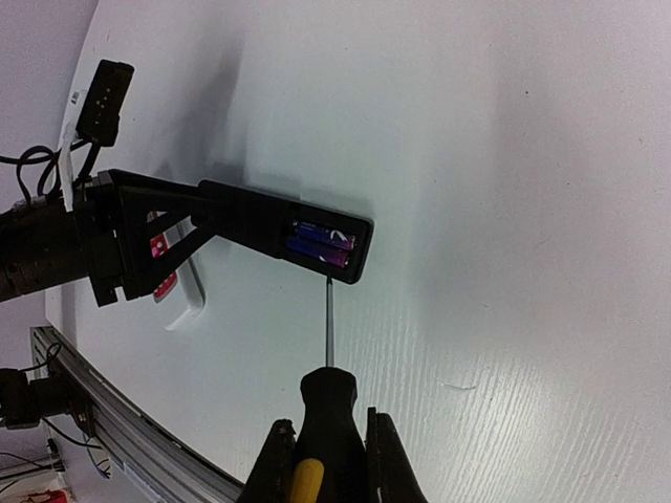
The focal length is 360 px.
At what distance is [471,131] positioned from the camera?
0.18 m

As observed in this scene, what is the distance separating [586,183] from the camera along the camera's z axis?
0.481ft

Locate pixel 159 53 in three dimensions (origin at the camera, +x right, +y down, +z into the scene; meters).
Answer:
(-0.195, -0.230, 0.344)

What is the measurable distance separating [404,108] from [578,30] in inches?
4.63

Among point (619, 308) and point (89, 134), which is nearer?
point (619, 308)

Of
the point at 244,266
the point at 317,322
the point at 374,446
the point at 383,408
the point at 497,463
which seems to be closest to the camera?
the point at 374,446

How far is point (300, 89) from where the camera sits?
237mm

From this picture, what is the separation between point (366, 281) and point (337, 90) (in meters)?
0.12

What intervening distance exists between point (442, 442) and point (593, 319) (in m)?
0.11

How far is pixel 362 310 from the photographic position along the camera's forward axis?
21.1 cm

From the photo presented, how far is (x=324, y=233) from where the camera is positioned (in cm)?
21.3

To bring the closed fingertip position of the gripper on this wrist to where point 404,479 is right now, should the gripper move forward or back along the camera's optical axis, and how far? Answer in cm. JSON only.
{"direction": "back", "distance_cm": 2.9}

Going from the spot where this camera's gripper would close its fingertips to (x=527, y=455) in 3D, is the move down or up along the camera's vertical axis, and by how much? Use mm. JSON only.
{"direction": "down", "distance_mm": 60}

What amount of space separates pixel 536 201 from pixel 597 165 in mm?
39

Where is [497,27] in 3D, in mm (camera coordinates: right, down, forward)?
(99, -131, 167)

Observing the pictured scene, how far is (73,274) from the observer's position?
18.7 cm

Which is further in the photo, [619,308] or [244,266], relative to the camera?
[244,266]

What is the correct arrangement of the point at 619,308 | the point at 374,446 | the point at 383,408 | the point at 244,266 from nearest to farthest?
the point at 374,446
the point at 619,308
the point at 383,408
the point at 244,266

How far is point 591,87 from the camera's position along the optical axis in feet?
0.46

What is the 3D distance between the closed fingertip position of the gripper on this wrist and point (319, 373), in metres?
0.02

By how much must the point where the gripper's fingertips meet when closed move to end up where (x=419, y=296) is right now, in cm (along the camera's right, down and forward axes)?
(5.1, -2.8, 9.9)

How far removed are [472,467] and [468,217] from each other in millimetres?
144

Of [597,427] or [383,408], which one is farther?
[383,408]

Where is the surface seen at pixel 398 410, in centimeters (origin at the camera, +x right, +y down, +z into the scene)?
(4.2, 9.3, 19.7)

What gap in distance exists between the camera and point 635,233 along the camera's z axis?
0.13 metres

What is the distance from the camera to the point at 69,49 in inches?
20.45

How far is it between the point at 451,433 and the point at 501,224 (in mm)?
119
